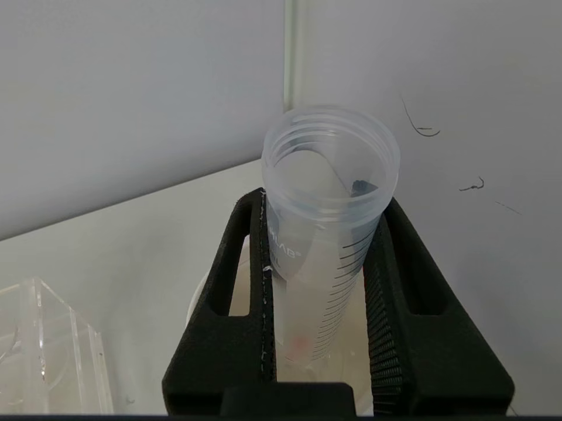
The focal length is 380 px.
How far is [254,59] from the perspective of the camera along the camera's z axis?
0.918ft

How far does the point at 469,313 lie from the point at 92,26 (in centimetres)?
26.6

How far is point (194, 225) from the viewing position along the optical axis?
0.929 ft

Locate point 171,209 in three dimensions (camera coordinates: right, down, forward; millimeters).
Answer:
(-84, -1, 293)

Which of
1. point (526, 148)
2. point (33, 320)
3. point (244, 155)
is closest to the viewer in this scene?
point (526, 148)

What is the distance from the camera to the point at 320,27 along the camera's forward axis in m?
0.245

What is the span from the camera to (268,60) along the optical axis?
286 mm

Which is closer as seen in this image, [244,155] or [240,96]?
[240,96]

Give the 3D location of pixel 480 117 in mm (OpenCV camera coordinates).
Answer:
(83, -39, 158)

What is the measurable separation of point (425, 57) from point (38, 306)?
20.8 centimetres

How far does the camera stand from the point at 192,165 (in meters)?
0.323

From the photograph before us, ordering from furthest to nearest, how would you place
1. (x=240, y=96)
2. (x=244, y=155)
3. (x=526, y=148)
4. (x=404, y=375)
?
(x=244, y=155), (x=240, y=96), (x=526, y=148), (x=404, y=375)

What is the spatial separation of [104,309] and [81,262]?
0.043 m

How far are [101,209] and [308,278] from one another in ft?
0.760

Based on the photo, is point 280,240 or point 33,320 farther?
point 33,320

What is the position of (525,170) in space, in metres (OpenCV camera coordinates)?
(0.094, -0.016, 0.146)

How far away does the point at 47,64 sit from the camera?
220 mm

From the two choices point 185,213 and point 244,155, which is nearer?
point 185,213

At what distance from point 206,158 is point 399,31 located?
0.628 feet

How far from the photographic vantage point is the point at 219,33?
0.253m

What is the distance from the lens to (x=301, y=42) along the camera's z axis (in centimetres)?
27.8

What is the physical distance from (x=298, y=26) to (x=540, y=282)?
21.7 cm

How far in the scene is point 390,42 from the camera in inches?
7.54
